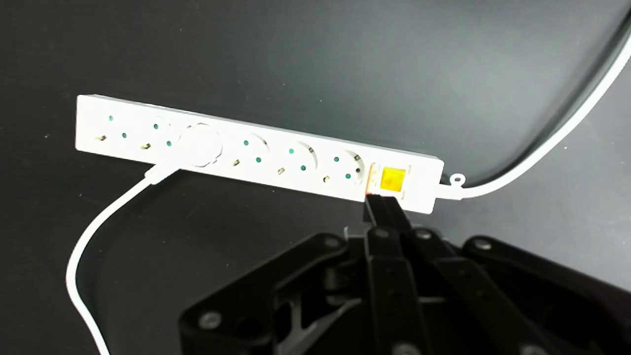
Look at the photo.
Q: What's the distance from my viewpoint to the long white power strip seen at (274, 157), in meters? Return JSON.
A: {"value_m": 0.336}
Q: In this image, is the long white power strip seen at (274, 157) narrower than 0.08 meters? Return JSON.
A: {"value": true}
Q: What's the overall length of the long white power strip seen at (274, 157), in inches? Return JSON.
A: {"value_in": 13.1}
